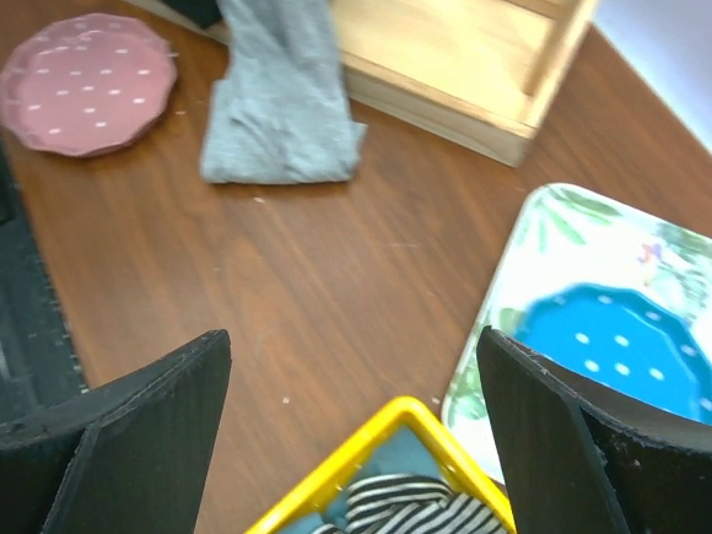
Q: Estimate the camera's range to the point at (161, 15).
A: 61.2 cm.
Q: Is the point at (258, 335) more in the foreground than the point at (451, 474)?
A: Nope.
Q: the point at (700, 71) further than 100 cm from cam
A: Nope.
